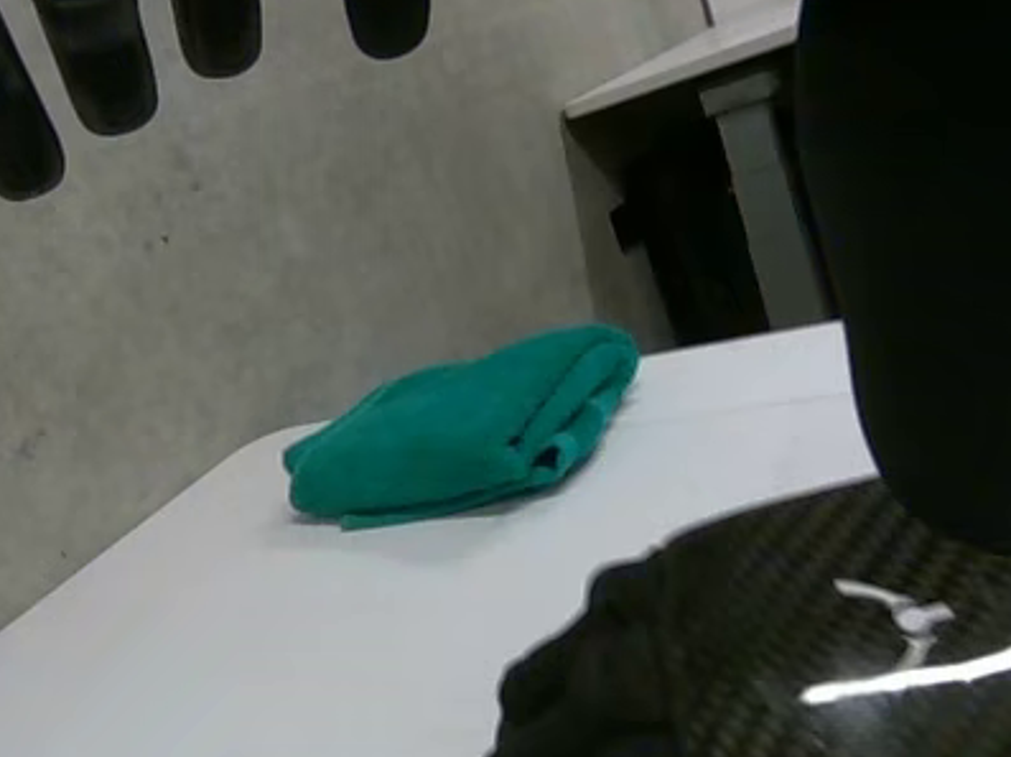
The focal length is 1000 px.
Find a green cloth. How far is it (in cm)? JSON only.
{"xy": [464, 434], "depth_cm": 57.2}
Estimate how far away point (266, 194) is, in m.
1.057
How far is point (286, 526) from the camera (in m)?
0.707
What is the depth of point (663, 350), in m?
1.963
